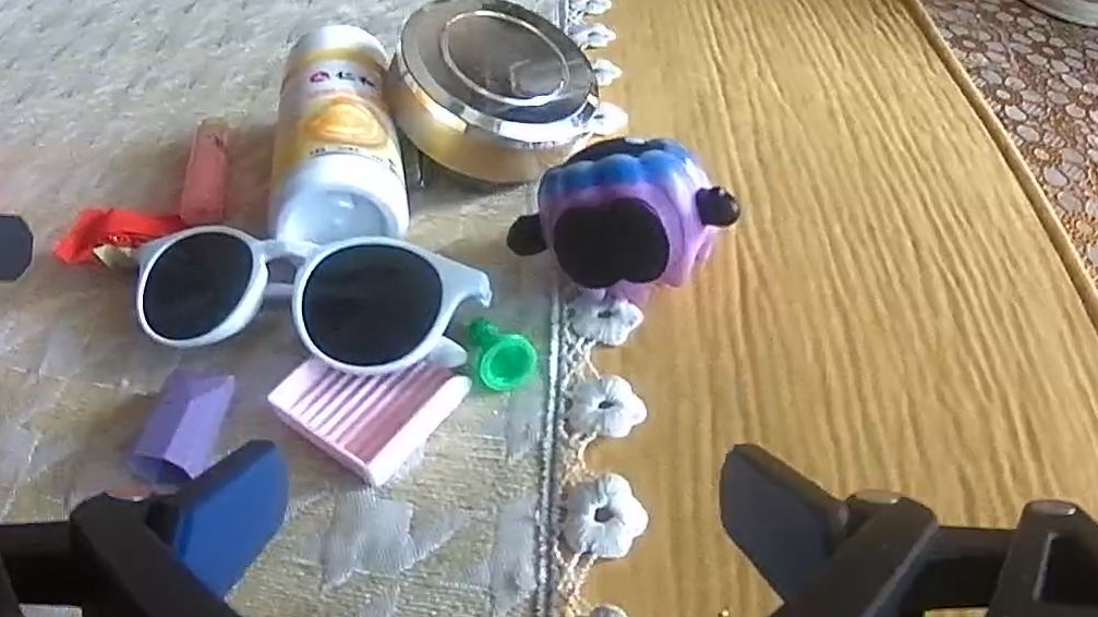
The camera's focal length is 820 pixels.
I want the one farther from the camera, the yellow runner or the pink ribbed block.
the yellow runner
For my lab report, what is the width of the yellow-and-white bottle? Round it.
4 cm
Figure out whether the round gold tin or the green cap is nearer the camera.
the green cap
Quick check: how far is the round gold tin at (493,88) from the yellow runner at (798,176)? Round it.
12 cm
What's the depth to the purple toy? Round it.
21 cm
